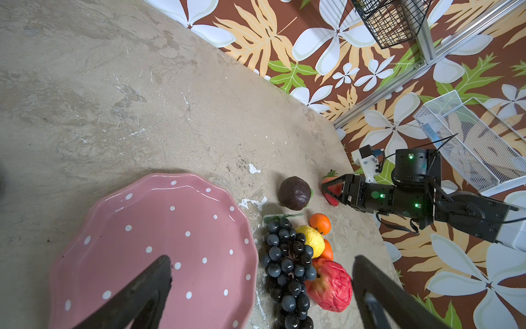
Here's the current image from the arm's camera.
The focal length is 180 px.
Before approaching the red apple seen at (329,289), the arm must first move 101 mm to the right and 194 mm down.
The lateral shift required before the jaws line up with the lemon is 98 mm to the right.
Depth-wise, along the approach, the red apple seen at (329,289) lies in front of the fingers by 103 mm.
